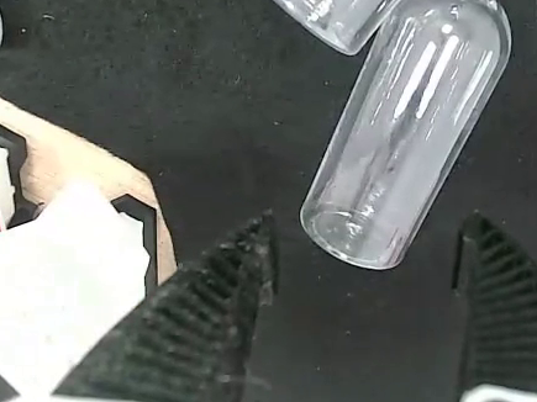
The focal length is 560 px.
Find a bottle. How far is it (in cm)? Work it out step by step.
Pixel: (436, 62)
Opposite edges: (363, 70), (472, 128)
Span in the image = √((472 − 363)² + (128 − 70)²) = 123 px
Physical span ≈ 4.0 cm
Depth = focal length × physical span / span in the image = 560 × 4.0 / 123 = 18.2 cm
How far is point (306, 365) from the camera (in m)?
0.262
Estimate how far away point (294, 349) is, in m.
0.257
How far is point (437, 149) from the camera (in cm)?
18.1
